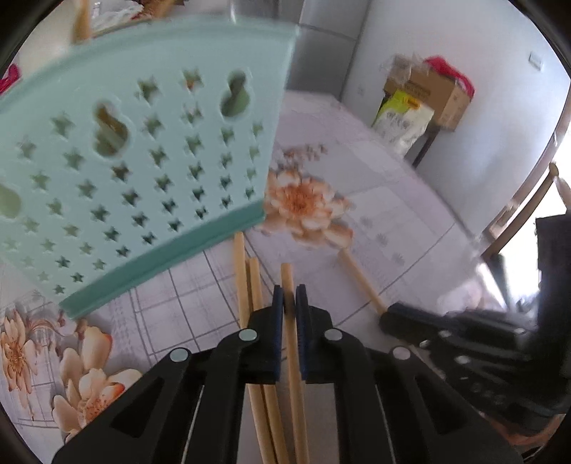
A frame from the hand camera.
**Question:** Not the pixel distance, the real one: how far is pixel column 266, row 360 from pixel column 347, row 270? [centimeters] Digits only.
**Answer:** 11.4

**Question:** Is it the case that pixel column 266, row 360 lies farther from the camera than pixel column 311, row 410? True or false?
**Answer:** false

**Question:** How much distance separates the camera from pixel column 341, row 203? [centimeters] Digits only.
**Answer:** 21.3

